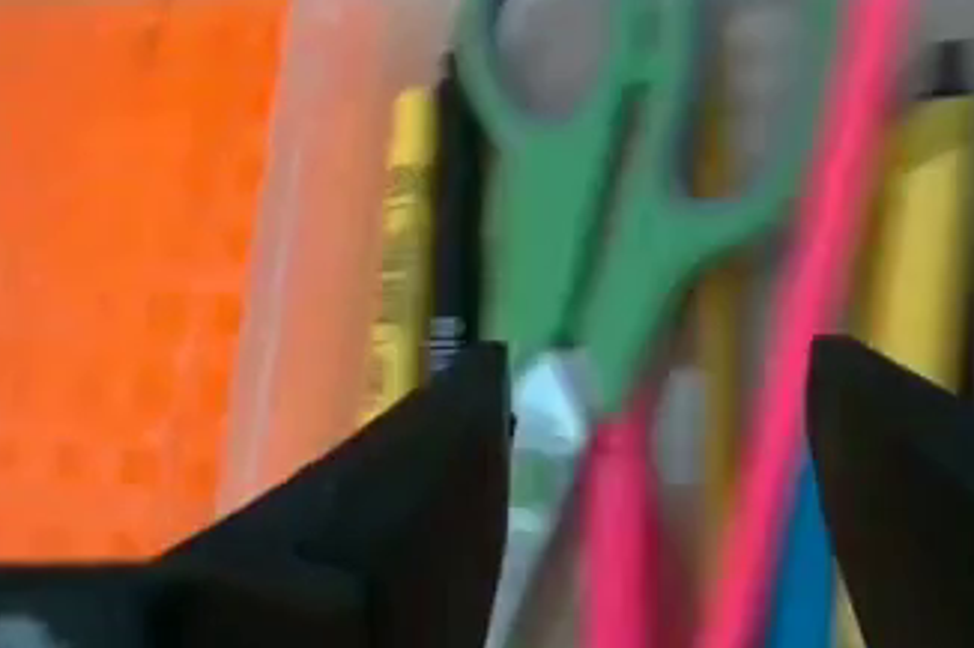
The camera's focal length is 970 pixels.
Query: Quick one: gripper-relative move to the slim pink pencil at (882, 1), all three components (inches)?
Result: right: 1.5 in; up: 1.4 in; forward: 2.5 in
